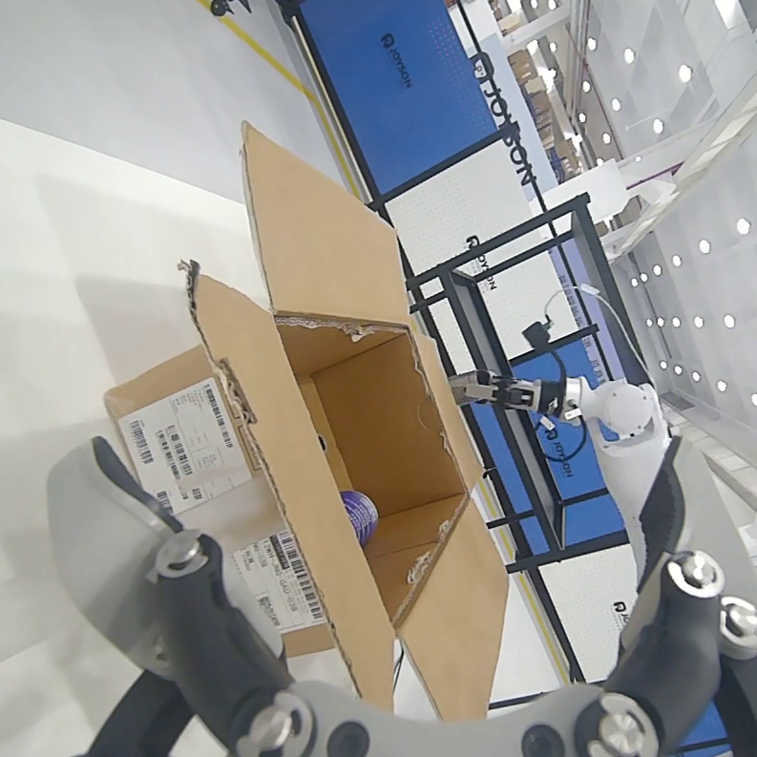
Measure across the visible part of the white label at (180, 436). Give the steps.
True size ≈ 7.6 cm
Edges: (163, 399), (208, 498)
Size in pixels = √((208 − 163)² + (498 − 399)²) = 109 px
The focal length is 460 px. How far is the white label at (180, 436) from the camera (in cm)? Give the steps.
Distance from the camera = focal length × true size / size in pixels = 460 × 7.6 / 109 = 32.1 cm
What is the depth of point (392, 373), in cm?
59.7
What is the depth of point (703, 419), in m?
6.22
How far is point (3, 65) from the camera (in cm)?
100.8
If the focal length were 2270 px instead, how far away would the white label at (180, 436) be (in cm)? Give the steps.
Distance from the camera = focal length × true size / size in pixels = 2270 × 7.6 / 109 = 158.3 cm
